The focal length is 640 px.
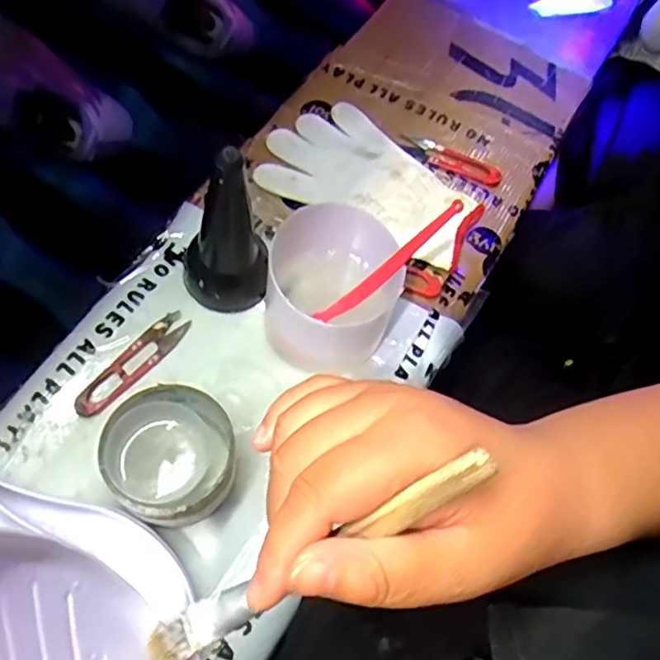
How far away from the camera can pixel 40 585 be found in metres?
0.223

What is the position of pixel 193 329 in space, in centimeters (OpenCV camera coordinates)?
(-10.6, 0.0, 49.7)

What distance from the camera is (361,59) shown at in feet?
2.216

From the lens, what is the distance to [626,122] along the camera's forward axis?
88.0cm

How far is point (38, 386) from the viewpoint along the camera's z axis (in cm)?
45.7

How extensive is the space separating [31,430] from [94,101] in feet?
1.115

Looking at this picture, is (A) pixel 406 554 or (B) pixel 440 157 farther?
(B) pixel 440 157

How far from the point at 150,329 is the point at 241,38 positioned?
38.6 cm

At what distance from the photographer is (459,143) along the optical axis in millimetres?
632

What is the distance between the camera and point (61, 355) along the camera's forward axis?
468mm

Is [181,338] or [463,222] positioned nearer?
[181,338]

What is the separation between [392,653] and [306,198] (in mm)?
400

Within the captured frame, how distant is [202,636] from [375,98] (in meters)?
0.544

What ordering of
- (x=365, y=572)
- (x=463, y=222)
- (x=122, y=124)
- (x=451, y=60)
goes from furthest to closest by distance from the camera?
(x=451, y=60), (x=122, y=124), (x=463, y=222), (x=365, y=572)

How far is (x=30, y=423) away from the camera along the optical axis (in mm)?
447

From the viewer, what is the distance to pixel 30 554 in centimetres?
22.0

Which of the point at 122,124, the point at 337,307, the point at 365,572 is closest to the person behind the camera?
the point at 365,572

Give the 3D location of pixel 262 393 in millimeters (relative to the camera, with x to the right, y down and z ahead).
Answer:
(-50, 47, 478)

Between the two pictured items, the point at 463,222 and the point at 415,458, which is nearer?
the point at 415,458

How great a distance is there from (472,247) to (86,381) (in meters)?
0.345

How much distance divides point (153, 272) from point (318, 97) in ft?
0.838

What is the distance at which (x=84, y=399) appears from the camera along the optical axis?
0.450 metres

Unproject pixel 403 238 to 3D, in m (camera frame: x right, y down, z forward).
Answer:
(0.065, -0.081, 0.562)
